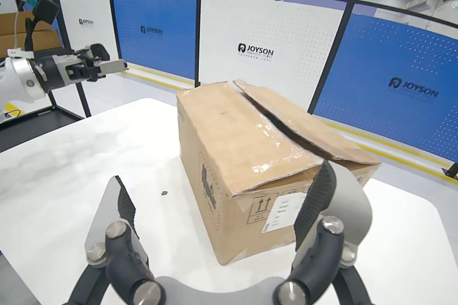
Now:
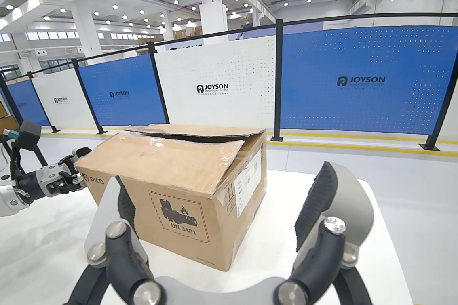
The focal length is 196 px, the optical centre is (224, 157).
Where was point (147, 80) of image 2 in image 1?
[184, 23]
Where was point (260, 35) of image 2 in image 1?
[321, 5]
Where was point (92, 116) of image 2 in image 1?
[116, 49]
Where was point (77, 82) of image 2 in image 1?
[108, 6]
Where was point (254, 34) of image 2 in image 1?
[313, 2]
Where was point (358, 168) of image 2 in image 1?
[379, 172]
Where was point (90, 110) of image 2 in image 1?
[116, 41]
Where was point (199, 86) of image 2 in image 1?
[241, 45]
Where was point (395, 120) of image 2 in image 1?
[427, 135]
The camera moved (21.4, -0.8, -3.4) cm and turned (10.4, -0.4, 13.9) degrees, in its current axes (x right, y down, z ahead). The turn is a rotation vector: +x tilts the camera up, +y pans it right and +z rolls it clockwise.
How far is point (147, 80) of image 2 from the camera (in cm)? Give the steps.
Same point in image 1: (184, 23)
Lens distortion: too large to triangulate
Estimated depth ≈ 242.8 cm
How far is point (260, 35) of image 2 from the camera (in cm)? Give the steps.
Same point in image 1: (321, 5)
Lens distortion: too large to triangulate
Estimated depth ≈ 192.3 cm
